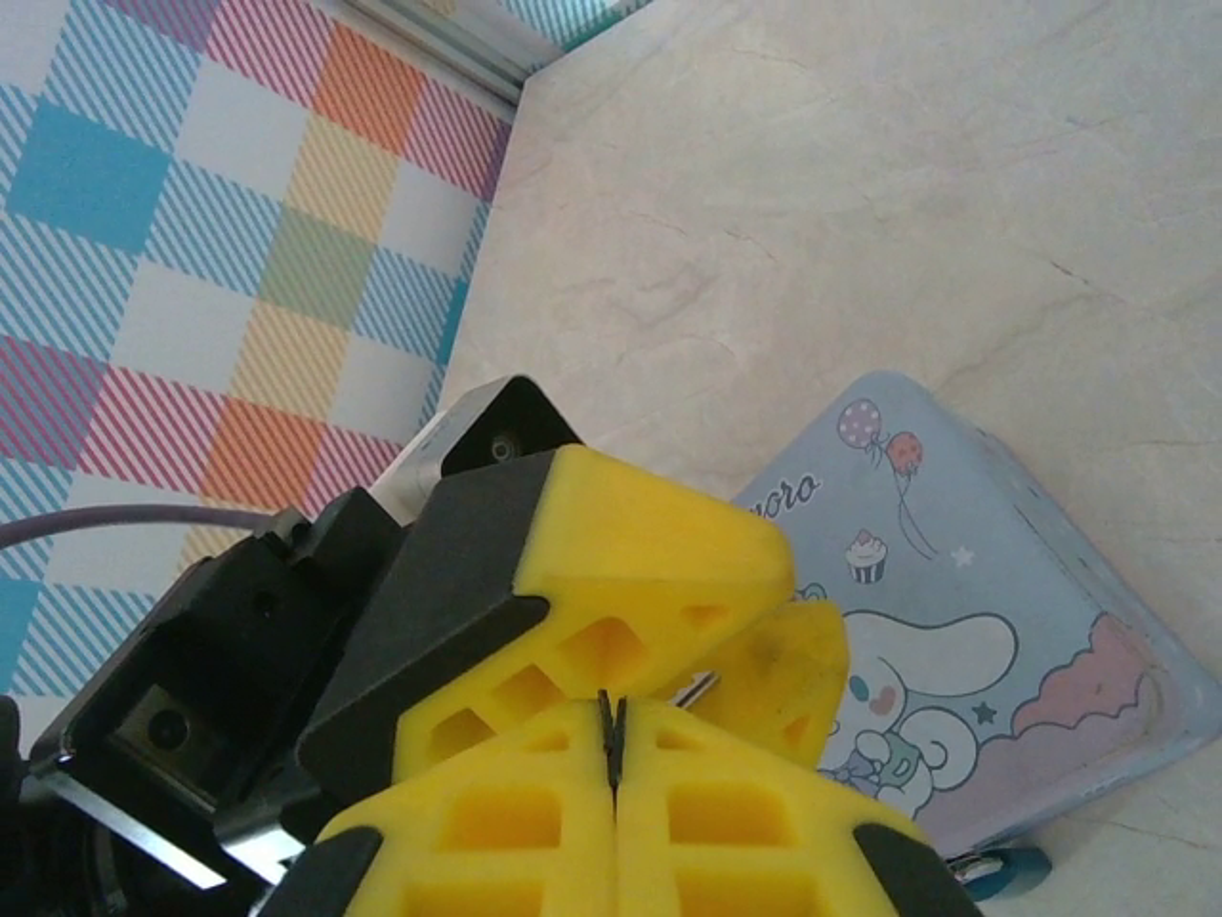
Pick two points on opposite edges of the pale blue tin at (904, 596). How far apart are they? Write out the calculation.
Real size ≈ 13.2 cm
Edge pixels: (777, 457), (1087, 797)
Size in the image = √((1087 − 777)² + (797 − 457)²) = 460 px
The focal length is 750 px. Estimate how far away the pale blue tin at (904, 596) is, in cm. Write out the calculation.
Depth = focal length × real size / size in the image = 750 × 13.2 / 460 = 21.5 cm
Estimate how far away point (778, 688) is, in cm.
11.4
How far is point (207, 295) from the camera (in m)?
0.62
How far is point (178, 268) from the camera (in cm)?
61.0
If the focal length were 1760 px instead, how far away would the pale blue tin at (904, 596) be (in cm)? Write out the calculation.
Depth = focal length × real size / size in the image = 1760 × 13.2 / 460 = 50.5 cm
